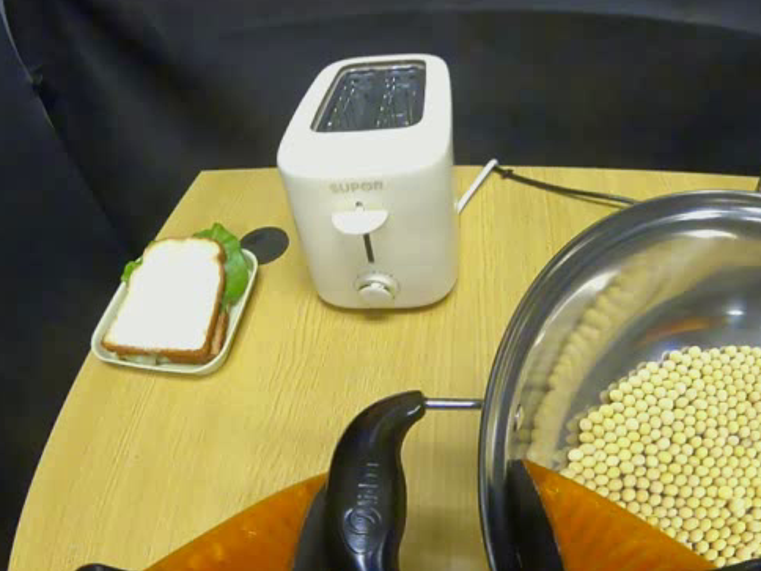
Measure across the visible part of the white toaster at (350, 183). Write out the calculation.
Physical size ≈ 10.9 cm
Edge pixels: (284, 187), (451, 178)
Apparent size = √((451 − 284)² + (187 − 178)²) = 167 px
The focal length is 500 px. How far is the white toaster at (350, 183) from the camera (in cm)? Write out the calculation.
Depth = focal length × physical size / apparent size = 500 × 10.9 / 167 = 32.6 cm
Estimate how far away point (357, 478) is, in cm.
12.3
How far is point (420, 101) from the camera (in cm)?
36.5
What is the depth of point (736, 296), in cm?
22.8
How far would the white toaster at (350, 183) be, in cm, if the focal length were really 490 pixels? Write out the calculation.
Depth = focal length × physical size / apparent size = 490 × 10.9 / 167 = 32.0 cm
